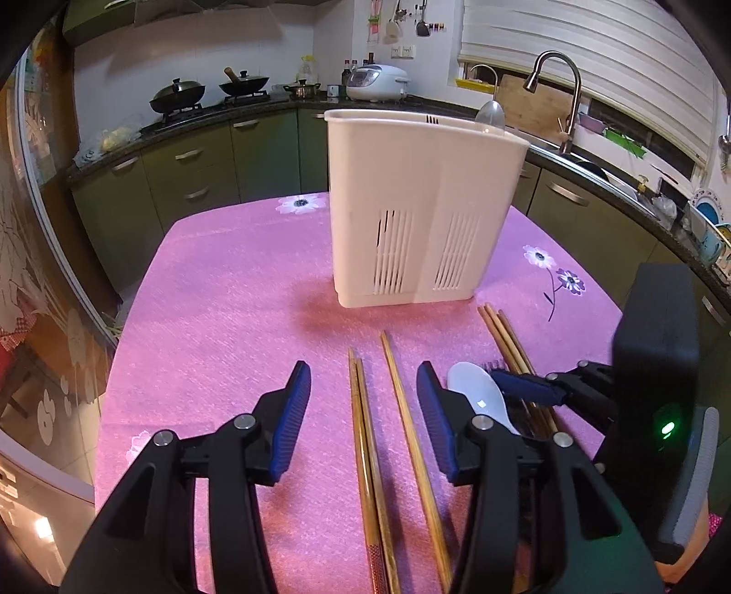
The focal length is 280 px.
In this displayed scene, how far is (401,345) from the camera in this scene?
0.724ft

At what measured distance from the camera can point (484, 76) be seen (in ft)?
3.38

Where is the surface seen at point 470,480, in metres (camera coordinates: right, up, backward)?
(0.030, -0.051, -0.064)

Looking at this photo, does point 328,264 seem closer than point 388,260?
No

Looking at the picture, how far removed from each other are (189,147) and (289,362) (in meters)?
1.37

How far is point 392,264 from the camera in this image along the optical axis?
0.705 ft

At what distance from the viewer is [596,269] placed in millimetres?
613

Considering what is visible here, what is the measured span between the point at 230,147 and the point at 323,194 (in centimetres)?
114.4

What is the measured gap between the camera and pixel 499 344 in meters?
0.22

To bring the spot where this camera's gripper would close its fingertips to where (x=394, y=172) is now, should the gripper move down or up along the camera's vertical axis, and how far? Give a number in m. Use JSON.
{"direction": "up", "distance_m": 0.113}

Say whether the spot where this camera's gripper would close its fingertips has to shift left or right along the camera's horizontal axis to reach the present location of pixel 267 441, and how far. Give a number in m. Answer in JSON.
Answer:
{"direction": "left", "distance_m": 0.028}

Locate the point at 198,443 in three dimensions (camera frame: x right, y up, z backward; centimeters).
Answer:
(-5.3, -4.6, -7.0)

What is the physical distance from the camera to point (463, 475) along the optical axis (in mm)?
63

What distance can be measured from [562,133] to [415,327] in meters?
1.13

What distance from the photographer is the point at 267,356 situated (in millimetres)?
207

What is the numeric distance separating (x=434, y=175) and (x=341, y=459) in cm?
18.8

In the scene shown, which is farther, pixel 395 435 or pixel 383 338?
pixel 383 338

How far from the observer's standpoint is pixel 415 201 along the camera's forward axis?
0.580ft

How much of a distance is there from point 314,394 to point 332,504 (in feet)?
0.26

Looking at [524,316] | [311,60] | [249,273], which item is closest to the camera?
[524,316]

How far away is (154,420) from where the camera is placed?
15.3cm

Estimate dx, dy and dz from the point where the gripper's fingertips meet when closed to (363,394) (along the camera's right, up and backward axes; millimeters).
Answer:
(0, -30, -55)

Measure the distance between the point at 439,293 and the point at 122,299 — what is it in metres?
1.67

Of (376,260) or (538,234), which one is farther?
(538,234)

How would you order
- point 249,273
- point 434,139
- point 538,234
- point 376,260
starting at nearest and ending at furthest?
1. point 434,139
2. point 376,260
3. point 249,273
4. point 538,234

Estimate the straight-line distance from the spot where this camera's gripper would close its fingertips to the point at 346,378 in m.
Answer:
0.07

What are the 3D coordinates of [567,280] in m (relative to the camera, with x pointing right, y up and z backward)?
(0.266, 0.026, -0.297)
